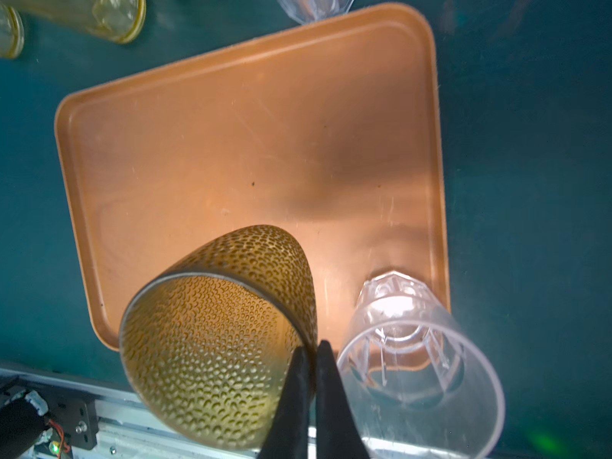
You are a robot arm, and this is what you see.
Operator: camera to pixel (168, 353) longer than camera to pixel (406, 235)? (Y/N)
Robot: N
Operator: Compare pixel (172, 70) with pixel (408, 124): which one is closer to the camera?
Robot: pixel (408, 124)
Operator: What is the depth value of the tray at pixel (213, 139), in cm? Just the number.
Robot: 24.2
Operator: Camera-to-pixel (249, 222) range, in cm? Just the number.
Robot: 24.7
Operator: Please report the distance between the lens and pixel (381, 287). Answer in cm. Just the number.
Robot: 21.2
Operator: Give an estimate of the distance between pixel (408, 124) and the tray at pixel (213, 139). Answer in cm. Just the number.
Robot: 17.5
